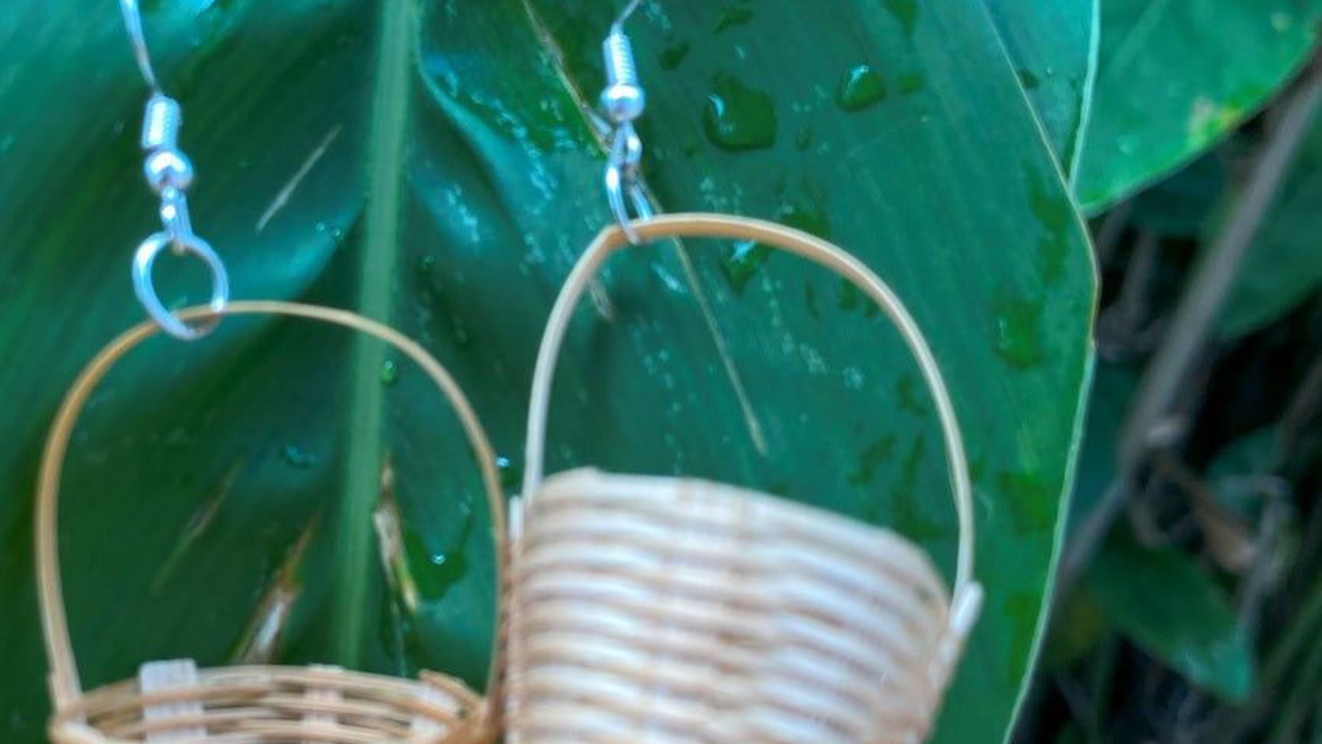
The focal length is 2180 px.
Q: Any idea how wide the basket handle at column 143, row 334 is?
A: Around 1.0in.
